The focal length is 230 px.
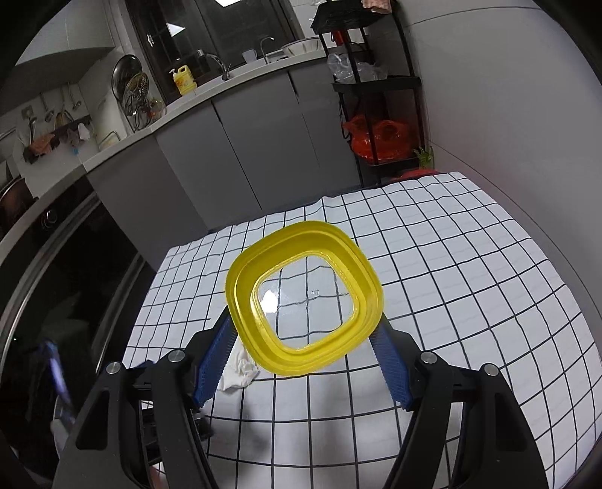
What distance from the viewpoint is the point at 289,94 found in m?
0.815

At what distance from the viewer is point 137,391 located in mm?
58

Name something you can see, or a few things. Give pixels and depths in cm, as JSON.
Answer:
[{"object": "yellow square-rimmed lid", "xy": [305, 301], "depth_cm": 28.1}, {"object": "checked tabletop", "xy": [470, 286], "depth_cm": 21.7}]

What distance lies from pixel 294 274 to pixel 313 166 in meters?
0.870

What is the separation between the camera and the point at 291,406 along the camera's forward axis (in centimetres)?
19.1

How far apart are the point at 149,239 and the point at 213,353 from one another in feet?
3.083

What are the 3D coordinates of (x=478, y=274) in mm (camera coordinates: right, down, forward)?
(216, 22, 223)

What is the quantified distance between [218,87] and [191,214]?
2.223ft

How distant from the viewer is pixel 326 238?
0.411ft

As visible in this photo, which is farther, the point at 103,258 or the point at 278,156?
the point at 278,156

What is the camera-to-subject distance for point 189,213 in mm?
1126

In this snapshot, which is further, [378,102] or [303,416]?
[378,102]

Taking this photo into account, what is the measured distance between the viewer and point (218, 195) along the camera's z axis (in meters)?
1.146

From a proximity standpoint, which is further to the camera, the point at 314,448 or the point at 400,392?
the point at 314,448

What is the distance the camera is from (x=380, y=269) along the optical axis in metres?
0.282

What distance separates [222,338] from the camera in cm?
9.2

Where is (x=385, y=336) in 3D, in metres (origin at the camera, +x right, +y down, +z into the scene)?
(0.035, 0.034, 0.091)

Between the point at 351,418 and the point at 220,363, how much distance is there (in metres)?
0.152
